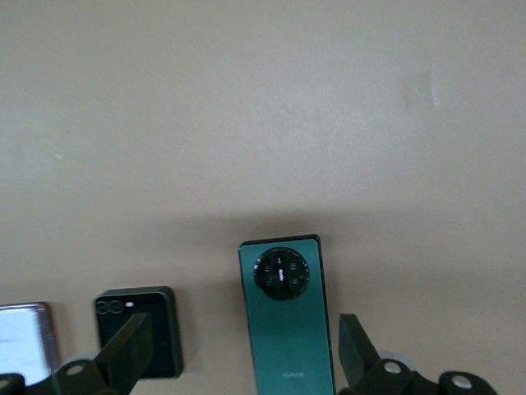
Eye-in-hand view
The sideways correction needed to align the end effector with the black phone at pixel (165, 339) is 0.080 metres to the left.
In the gripper's forward direction, the gap from the tips to the lilac phone at pixel (25, 337) measures 0.122 metres.
The approach-axis offset between the TCP and the black phone at pixel (165, 339) is 0.115 metres.
The arm's lateral step to align the jaws with the lilac phone at pixel (25, 337) is 0.213 metres to the left.
The off-center distance of the green phone at pixel (287, 313) from the gripper centerline is 0.029 metres to the right.
For pointing at the lilac phone at pixel (25, 337), the required shift in the wrist image is down.
